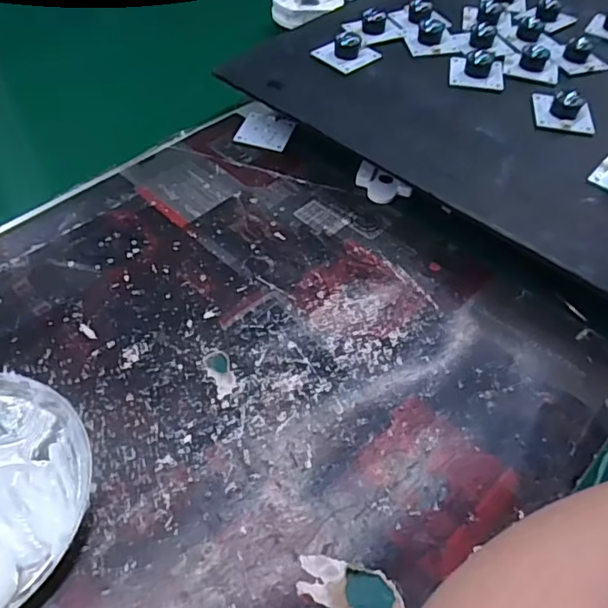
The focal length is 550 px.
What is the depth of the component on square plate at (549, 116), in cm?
41.6
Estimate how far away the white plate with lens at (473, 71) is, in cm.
44.3
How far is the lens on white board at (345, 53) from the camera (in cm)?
45.5
